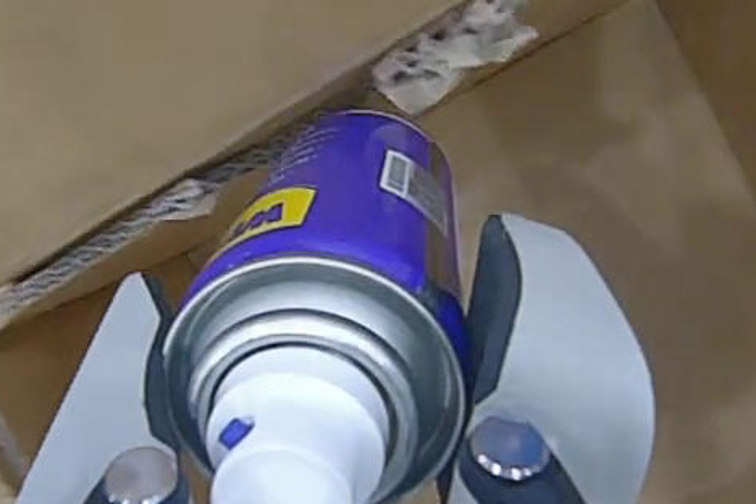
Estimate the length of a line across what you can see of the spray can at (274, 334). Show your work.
Real size ≈ 4.2 cm
Opposite edges: (162, 345), (463, 318)
Size in pixels = sqrt((463 - 162)^2 + (345 - 318)^2) = 302 px
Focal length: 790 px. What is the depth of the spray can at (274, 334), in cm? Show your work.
Distance from the camera = focal length * real size / size in pixels = 790 * 4.2 / 302 = 11.0 cm
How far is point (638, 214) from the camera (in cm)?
31.3
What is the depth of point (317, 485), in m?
0.093
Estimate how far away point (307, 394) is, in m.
0.099
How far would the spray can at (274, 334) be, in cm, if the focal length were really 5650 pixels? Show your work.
Distance from the camera = focal length * real size / size in pixels = 5650 * 4.2 / 302 = 78.6 cm
